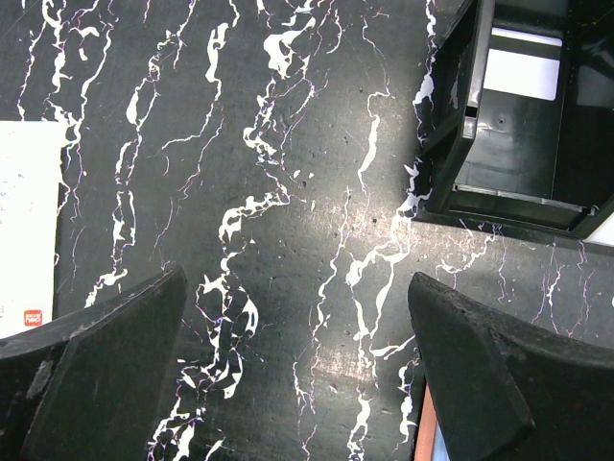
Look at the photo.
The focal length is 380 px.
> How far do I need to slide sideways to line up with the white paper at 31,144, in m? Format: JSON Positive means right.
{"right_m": -0.221}
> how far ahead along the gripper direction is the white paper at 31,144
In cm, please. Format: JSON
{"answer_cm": 16.9}
